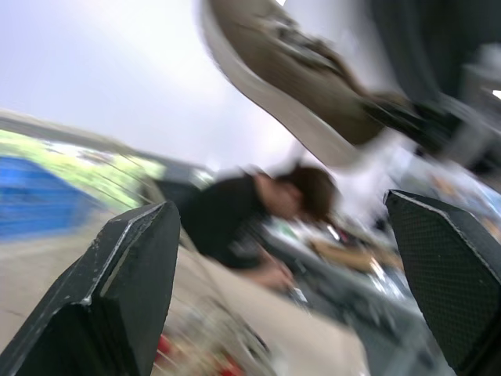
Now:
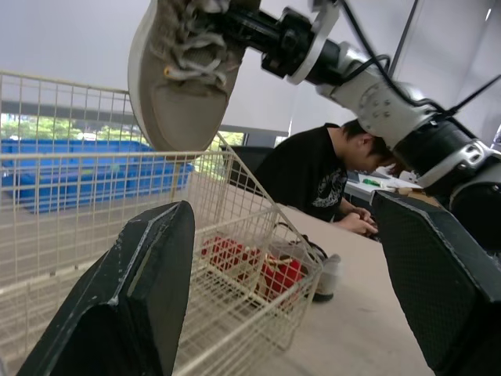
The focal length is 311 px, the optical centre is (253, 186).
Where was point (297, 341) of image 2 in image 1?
out of view
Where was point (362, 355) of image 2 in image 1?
out of view
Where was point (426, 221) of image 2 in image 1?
on the gripper
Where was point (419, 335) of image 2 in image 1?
on the gripper
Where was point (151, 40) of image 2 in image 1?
moved
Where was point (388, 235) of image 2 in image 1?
on the gripper
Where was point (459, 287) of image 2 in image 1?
on the gripper
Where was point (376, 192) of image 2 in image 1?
on the gripper
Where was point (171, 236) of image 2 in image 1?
on the gripper
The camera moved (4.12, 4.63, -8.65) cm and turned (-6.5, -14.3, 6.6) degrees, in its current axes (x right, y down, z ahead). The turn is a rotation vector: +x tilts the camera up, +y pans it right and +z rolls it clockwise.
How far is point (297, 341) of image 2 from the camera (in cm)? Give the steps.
Match in image 1: out of view, so can't triangulate
Estimated depth ~ 33.0 cm
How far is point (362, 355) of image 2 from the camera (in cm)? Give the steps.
Match in image 1: out of view, so can't triangulate
Estimated depth ~ 33.0 cm
